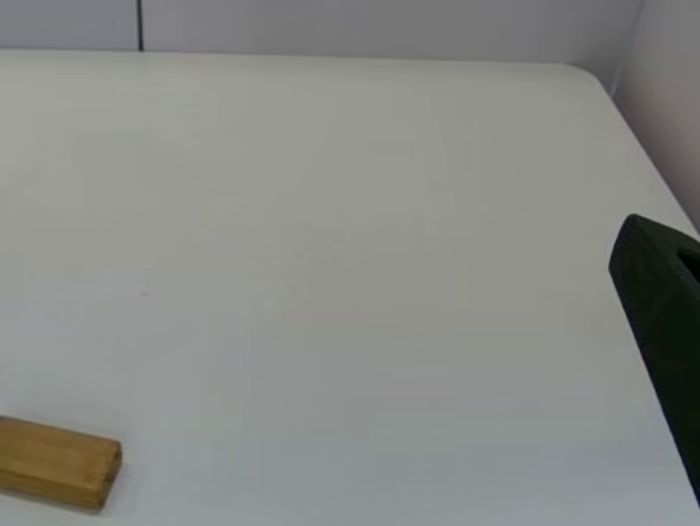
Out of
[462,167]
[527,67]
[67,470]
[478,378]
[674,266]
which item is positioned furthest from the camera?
[527,67]

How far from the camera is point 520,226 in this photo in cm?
51.0

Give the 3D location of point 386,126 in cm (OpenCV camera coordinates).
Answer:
(2.0, -9.0, 58.5)

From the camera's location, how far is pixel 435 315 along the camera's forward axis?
0.44m

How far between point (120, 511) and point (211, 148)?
27.8 cm

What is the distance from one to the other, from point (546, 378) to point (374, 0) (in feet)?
1.10

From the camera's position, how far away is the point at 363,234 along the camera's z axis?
489 millimetres

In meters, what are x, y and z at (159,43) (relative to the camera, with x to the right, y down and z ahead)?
(-0.145, -0.166, 0.640)

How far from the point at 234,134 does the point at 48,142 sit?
12.1 cm

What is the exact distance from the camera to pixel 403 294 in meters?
0.45

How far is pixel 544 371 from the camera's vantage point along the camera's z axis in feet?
1.37

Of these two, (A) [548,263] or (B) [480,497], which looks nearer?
(B) [480,497]

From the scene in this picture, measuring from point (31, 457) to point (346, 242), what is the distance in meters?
0.22

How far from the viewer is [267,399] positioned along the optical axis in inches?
15.12

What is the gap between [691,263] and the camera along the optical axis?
0.12m

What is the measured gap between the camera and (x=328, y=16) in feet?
2.10

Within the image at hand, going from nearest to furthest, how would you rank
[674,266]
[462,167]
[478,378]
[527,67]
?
[674,266] → [478,378] → [462,167] → [527,67]

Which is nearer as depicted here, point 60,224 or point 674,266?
point 674,266

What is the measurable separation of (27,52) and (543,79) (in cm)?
38.5

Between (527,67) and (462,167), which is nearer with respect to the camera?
(462,167)

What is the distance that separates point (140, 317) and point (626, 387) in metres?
0.23

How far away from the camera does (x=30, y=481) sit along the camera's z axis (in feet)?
1.05

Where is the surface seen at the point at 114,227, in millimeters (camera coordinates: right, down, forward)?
(-134, -20, 472)
